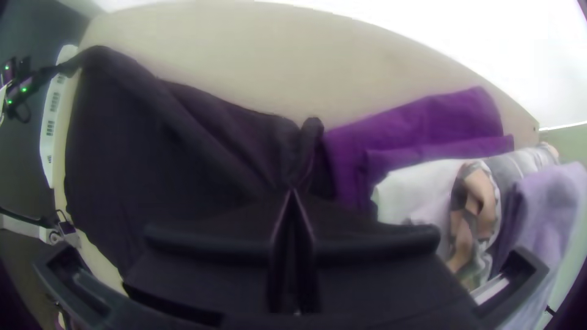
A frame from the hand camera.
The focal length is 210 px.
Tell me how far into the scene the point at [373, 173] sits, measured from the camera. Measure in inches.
Approximately 6.4in.
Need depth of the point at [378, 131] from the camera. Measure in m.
0.179m or so.
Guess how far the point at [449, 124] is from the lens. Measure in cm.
It's 16.7cm away.
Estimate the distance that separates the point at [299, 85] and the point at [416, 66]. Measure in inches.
Best guess: 5.7in.
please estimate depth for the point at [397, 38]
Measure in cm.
Somewhere near 21.7cm.
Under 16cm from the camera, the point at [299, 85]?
No
